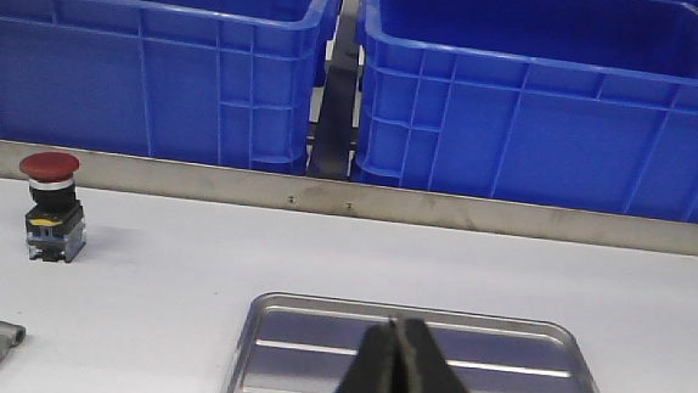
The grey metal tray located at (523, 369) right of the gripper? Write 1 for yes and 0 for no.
1
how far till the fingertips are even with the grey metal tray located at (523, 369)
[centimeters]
25.0
